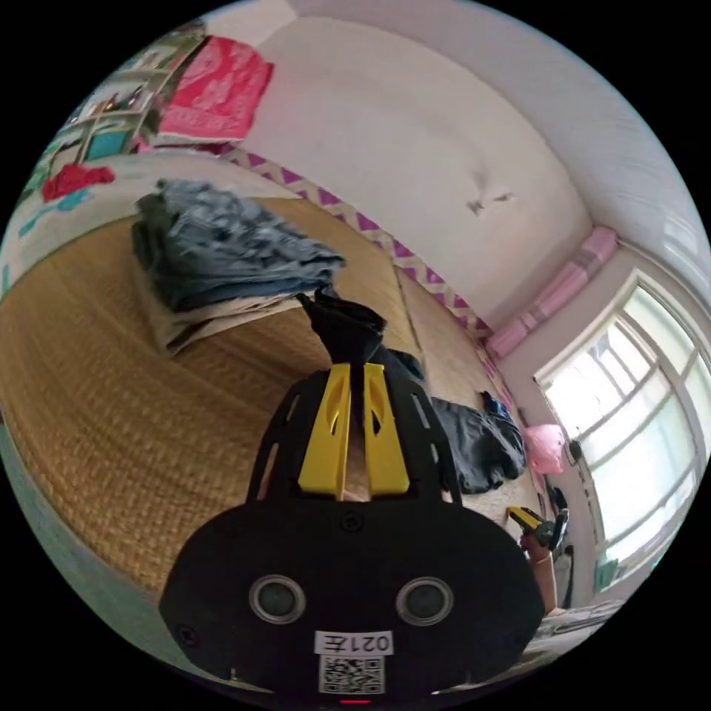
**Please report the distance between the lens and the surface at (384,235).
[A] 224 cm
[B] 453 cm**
[A] 224 cm

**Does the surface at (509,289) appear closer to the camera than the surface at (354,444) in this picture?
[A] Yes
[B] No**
[B] No

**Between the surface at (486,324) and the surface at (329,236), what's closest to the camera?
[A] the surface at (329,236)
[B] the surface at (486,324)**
[A] the surface at (329,236)

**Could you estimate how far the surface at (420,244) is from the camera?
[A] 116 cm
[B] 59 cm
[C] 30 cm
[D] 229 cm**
[D] 229 cm

